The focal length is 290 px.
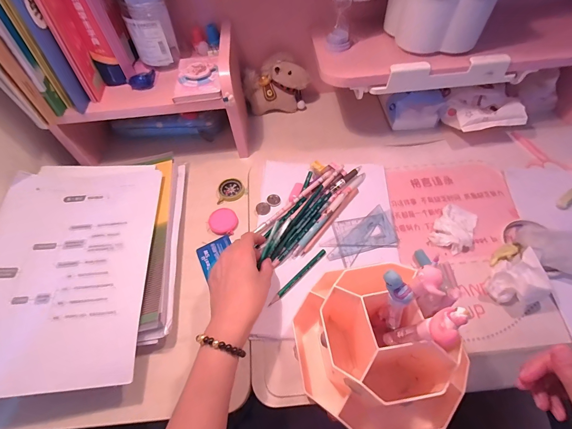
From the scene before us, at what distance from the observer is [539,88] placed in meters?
0.539

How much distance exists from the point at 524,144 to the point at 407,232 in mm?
303

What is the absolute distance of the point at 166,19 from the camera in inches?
18.46

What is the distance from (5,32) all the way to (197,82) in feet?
0.748

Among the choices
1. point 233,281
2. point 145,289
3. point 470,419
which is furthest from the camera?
point 470,419

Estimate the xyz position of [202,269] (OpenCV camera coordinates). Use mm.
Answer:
(-124, 82, 432)

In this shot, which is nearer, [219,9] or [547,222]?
[547,222]

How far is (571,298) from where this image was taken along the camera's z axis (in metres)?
0.379

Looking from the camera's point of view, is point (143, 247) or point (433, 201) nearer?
point (143, 247)

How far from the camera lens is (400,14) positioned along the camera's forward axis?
44.3 cm

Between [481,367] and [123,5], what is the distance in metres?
0.696

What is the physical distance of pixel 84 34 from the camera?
424 mm

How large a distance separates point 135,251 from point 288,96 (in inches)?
16.24

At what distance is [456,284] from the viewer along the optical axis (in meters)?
0.403

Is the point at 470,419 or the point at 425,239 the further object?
the point at 470,419

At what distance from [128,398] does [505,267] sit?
0.498m

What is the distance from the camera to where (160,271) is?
1.298 feet

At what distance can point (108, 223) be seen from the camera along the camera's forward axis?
0.424m

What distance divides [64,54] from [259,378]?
50.4cm

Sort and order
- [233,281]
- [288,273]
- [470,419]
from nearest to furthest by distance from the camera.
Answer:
[233,281] → [288,273] → [470,419]

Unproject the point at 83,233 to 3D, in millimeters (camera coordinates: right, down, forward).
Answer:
(-284, 26, 412)

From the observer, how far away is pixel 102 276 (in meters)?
0.377

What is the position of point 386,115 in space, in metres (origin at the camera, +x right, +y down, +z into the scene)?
(0.204, -0.200, 0.595)
